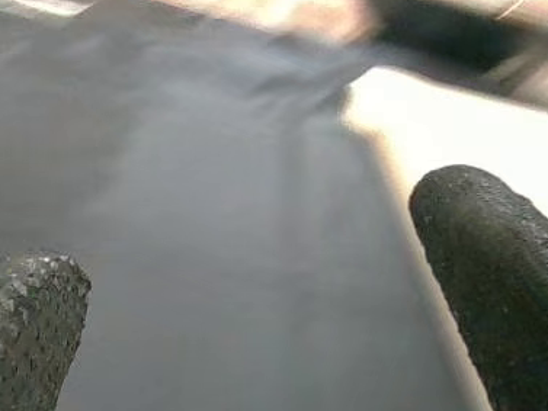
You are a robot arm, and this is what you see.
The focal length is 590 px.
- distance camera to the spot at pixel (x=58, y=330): 9 cm
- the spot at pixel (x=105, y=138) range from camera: 40 cm
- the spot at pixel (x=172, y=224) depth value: 33 cm
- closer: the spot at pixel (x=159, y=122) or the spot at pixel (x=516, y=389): the spot at pixel (x=516, y=389)
